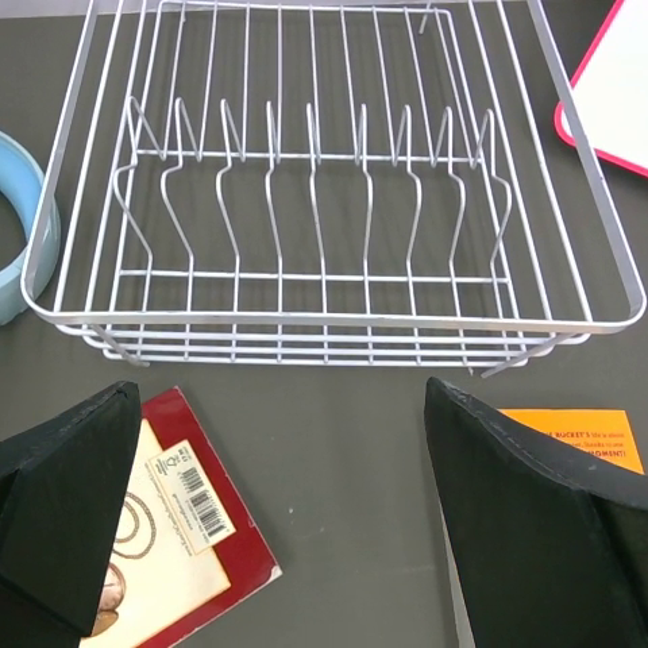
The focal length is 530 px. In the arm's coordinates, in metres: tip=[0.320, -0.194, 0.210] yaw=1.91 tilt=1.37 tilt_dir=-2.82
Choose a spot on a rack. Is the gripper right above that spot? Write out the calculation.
Rack: at (301, 182)
Spot straight below the gripper: (259, 509)
Offset right in the picture: about 0.027 m
Offset up in the picture: about 0.249 m
Picture right, in the arm's axes = (cos(yaw), sin(yaw)) = (cos(1.91), sin(1.91)) = (-0.333, 0.943)
Picture up, in the arm's axes = (-sin(yaw), cos(yaw)) = (-0.943, -0.333)
Move = offset right * picture right + offset up * picture up = 0.027 * (-0.333, 0.943) + 0.249 * (-0.943, -0.333) = (-0.244, -0.057) m
Goal = tip + move = (0.320, -0.194) + (-0.244, -0.057) = (0.076, -0.251) m
Distance to move = sqrt((-0.244)^2 + (-0.057)^2) = 0.251 m
Lined up (within 0.02 m)? 0.251 >= 0.02, so no
